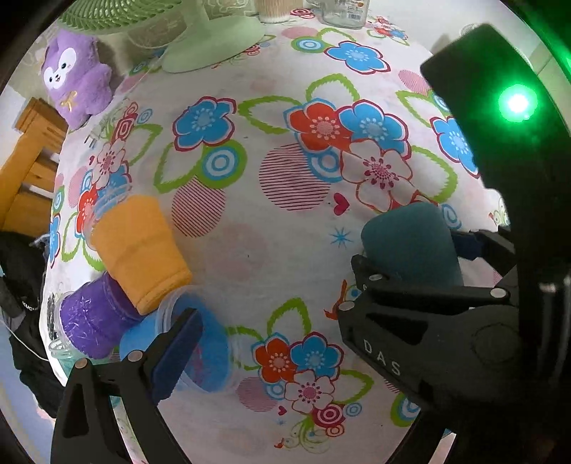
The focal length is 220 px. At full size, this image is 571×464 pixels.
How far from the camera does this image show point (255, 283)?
0.556ft

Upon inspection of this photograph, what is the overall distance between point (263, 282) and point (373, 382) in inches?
5.06

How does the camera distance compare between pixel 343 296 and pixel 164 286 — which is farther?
pixel 343 296

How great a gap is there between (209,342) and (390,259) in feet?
0.48

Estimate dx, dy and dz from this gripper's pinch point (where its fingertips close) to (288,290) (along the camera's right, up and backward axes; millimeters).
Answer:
(1, 3, -37)

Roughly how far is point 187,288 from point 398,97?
0.29m

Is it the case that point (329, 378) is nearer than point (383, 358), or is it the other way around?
point (383, 358)

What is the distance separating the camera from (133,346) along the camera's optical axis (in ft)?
0.41

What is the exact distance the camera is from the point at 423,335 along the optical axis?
6.2cm

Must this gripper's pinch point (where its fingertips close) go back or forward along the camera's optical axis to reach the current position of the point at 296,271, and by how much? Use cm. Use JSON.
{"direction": "forward", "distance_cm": 3.8}

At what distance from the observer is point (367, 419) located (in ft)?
0.48

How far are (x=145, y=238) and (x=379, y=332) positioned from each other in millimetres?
146

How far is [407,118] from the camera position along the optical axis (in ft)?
0.60

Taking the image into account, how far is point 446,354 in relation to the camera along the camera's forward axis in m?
0.04

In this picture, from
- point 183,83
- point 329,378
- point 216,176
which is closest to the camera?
point 329,378

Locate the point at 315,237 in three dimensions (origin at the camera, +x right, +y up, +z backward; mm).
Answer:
(22, 8, -171)

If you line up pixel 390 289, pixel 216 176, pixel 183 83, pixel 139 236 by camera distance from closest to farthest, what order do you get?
1. pixel 390 289
2. pixel 139 236
3. pixel 216 176
4. pixel 183 83

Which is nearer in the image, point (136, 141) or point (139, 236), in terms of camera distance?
point (139, 236)

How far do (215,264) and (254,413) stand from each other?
0.456 ft

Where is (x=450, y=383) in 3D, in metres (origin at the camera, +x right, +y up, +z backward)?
(0.042, -0.035, -0.037)

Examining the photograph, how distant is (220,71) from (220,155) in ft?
0.48

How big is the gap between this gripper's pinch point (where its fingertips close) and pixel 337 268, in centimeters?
5.7

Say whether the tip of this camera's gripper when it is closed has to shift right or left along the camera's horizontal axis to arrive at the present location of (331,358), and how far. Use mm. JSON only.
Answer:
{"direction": "right", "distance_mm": 35}

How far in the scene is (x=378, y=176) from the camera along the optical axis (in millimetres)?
172

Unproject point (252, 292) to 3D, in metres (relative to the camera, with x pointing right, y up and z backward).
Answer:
(-0.028, -0.035, -0.169)

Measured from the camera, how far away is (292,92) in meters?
0.19

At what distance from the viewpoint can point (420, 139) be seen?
17.8cm
